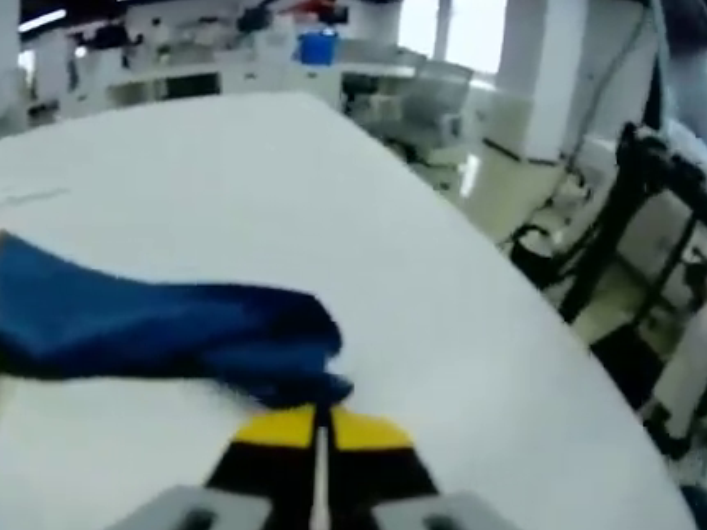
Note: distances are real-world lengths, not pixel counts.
The distance separating the point at (150, 173) and the point at (445, 123) is roughly 1944 millimeters.
The picture puts the blue sleeve at (155, 324) at a depth of 170 millimeters.
From the blue sleeve at (155, 324) to the point at (438, 287) it is 193 millimeters.
Measured point to point, the point at (332, 345) and the point at (328, 148) are 381 millimeters apart.
The point at (332, 345) and the point at (150, 173) differ in depth, and the closer of them is the point at (332, 345).
The estimated depth of the point at (328, 148) from the camera is 492 millimeters.
In this image, the depth of the point at (463, 261) is roughly 282 millimeters.
The distance from the camera to the point at (155, 9) is 4212 millimeters.
